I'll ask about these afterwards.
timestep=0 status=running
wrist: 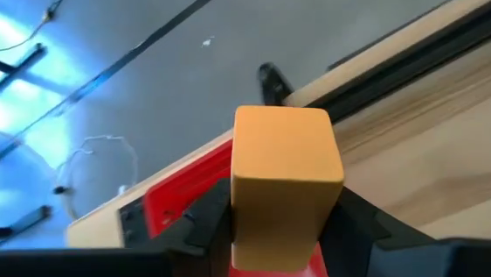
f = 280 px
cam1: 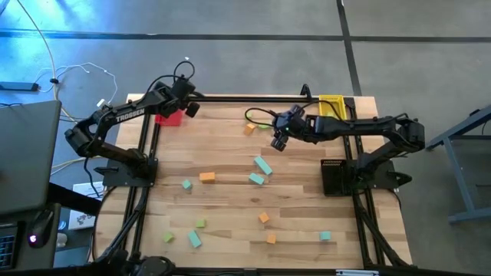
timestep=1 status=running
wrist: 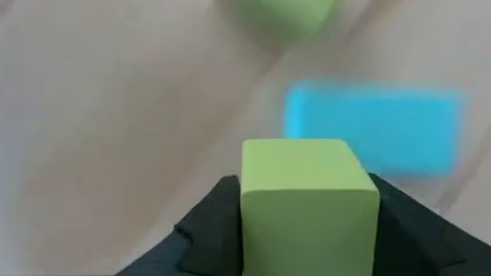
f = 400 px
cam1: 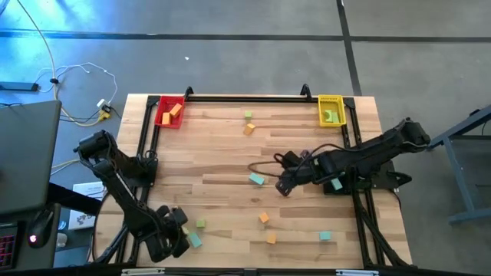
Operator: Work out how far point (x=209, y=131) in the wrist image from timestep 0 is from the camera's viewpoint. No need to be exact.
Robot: 1.3 m
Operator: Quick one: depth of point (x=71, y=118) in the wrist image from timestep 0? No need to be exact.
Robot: 1.9 m
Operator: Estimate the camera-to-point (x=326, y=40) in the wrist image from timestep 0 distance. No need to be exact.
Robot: 1.2 m
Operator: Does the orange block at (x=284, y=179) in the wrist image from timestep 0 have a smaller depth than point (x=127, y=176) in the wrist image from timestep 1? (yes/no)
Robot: yes
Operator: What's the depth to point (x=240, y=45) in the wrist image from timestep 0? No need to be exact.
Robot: 1.4 m
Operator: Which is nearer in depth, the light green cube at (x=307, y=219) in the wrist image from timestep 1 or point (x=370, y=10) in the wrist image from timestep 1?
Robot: the light green cube at (x=307, y=219) in the wrist image from timestep 1
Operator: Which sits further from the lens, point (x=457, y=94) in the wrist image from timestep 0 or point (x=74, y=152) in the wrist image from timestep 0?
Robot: point (x=74, y=152) in the wrist image from timestep 0
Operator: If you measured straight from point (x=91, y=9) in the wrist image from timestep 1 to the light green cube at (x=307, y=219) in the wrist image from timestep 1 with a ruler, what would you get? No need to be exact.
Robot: 0.1 m
